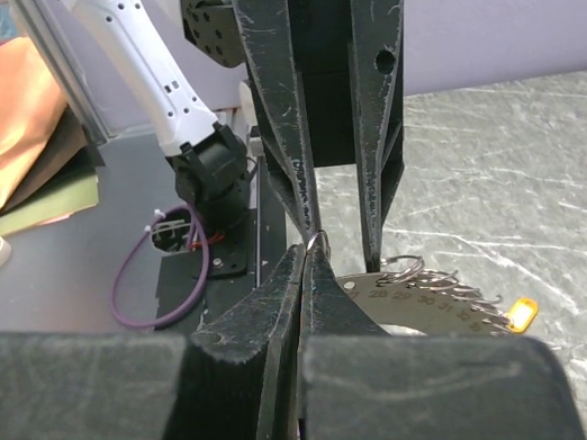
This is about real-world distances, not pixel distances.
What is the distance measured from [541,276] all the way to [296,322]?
1.619 feet

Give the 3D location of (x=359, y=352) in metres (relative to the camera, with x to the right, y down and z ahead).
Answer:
(0.005, 0.010, 0.033)

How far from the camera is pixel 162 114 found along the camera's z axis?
492 millimetres

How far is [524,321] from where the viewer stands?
1.488 feet

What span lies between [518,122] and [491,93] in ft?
0.311

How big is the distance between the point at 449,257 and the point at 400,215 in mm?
91

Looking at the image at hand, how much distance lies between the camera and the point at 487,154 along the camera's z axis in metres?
0.647

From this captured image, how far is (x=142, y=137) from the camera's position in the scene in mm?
818

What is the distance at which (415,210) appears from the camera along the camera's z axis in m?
0.593

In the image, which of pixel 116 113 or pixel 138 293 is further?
pixel 116 113

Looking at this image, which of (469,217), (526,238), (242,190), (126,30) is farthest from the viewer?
(242,190)

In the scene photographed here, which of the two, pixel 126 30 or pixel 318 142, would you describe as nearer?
pixel 318 142

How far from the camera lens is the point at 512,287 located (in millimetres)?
489

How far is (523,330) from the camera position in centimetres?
44.8

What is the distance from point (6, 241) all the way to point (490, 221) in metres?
0.691

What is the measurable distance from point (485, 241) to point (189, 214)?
402 millimetres

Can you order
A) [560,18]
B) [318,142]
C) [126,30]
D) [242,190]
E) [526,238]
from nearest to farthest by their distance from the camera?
[318,142] → [126,30] → [526,238] → [242,190] → [560,18]

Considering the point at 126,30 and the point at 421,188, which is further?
the point at 421,188

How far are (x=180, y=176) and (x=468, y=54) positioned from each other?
0.570 metres

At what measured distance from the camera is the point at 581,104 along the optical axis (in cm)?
69.4

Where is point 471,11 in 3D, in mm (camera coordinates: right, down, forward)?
(304, -355, 718)

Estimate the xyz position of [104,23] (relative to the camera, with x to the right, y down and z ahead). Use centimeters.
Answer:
(-19.1, -19.9, 44.8)

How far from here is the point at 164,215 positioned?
2.148ft
